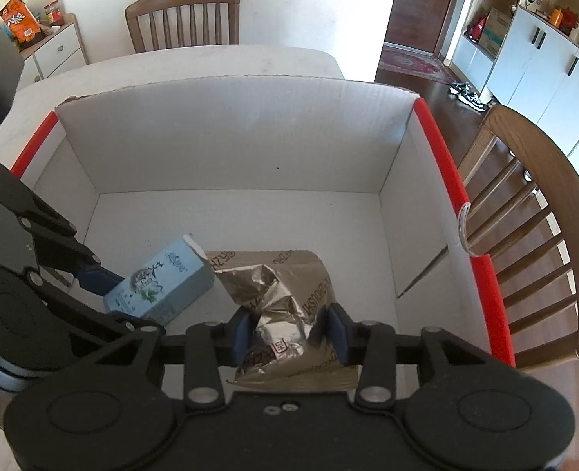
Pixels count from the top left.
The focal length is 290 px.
* **sensor-to-spot at pixel x=540, y=281 distance:** 13.7 in
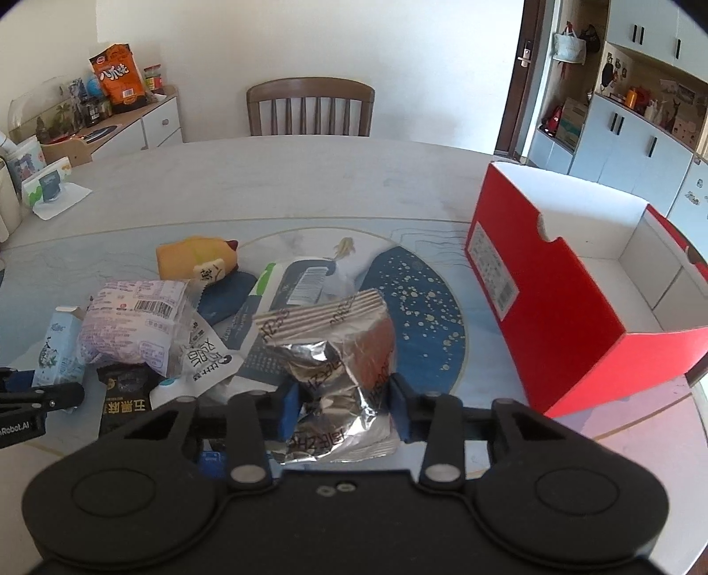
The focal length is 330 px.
* **sensor-to-spot at pixel x=382, y=86 distance:** 40.2 in
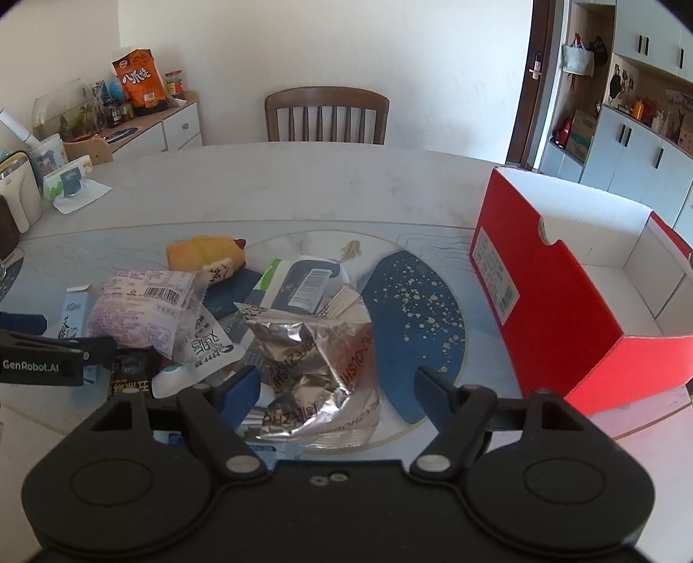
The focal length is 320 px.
* **sensor-to-spot at pixel x=277, y=518 distance:** 1.7 in
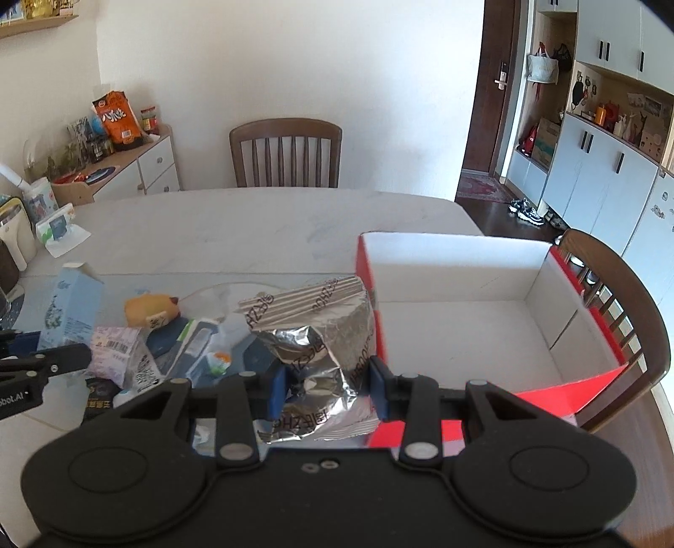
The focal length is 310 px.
* **sensor-to-spot at pixel x=336, y=388 distance:** 4.7 in
